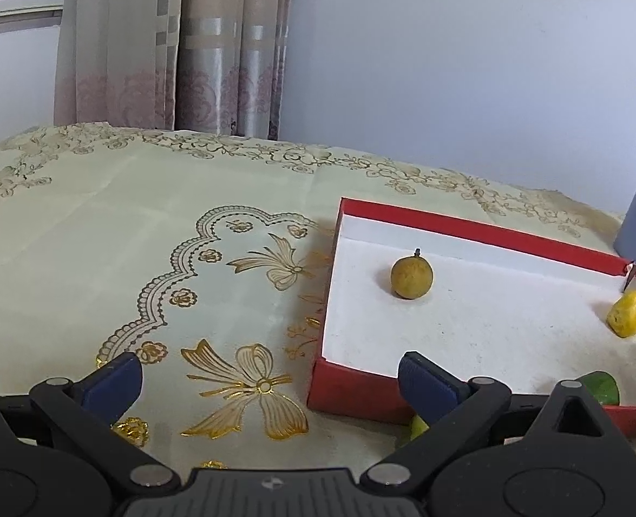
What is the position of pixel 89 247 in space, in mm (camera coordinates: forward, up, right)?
(278, 9, -176)

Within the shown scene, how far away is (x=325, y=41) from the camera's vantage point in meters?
1.118

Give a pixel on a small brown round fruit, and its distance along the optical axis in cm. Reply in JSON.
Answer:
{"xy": [411, 274], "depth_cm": 26.6}

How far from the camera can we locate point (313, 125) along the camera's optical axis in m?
1.251

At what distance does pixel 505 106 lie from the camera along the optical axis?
0.985 m

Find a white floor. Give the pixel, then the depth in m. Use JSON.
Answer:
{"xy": [486, 323], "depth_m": 0.268}

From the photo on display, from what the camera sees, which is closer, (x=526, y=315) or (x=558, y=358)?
(x=558, y=358)

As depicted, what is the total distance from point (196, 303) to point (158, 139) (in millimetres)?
366

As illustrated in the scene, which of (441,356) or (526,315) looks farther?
(526,315)

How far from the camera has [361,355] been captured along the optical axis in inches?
8.91

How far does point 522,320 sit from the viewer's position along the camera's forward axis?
27.7 centimetres

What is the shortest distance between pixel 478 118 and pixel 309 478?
3.796ft

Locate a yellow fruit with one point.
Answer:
(628,313)

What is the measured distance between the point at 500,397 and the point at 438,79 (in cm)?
112.8

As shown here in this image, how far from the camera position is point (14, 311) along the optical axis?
0.669 feet

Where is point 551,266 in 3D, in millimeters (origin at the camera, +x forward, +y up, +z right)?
(334, -7, 220)

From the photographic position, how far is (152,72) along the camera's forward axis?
70.9 cm

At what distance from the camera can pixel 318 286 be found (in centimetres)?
28.3

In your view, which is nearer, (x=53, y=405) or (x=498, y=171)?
(x=53, y=405)

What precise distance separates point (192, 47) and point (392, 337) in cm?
78.2
